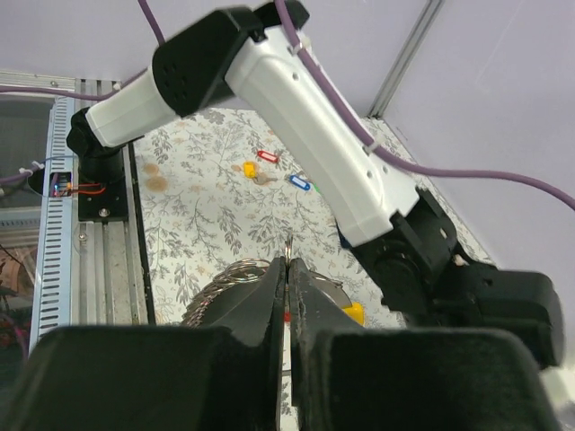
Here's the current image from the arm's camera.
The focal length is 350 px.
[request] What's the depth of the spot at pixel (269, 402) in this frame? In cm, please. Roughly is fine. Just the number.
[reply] 6
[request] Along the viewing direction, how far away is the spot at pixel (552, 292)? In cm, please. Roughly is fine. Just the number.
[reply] 25
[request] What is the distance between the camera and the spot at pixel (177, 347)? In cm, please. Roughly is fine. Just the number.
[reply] 3
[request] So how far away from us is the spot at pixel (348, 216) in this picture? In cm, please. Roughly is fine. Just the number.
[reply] 29
